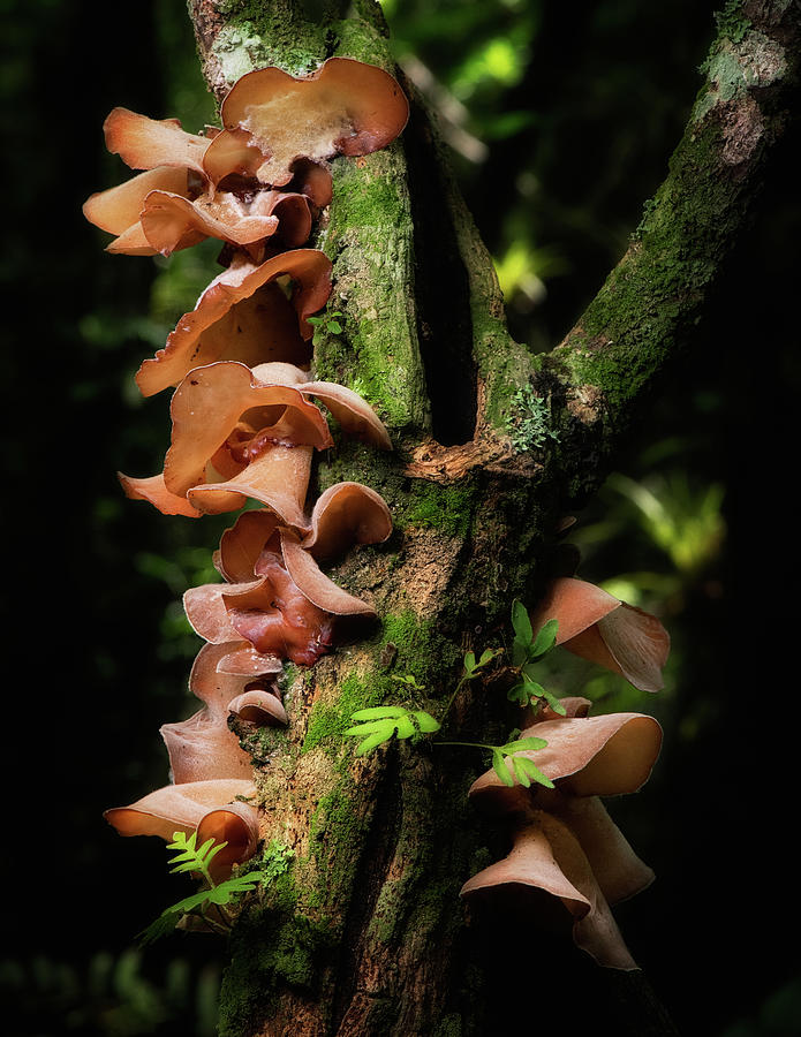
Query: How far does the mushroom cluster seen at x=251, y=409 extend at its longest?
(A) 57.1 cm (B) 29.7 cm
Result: B
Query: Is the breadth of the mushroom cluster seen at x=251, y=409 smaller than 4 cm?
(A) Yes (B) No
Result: B
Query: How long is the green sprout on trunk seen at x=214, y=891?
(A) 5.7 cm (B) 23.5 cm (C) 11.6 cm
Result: A
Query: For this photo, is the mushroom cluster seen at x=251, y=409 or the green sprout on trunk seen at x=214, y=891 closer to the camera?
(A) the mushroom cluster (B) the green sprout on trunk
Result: B
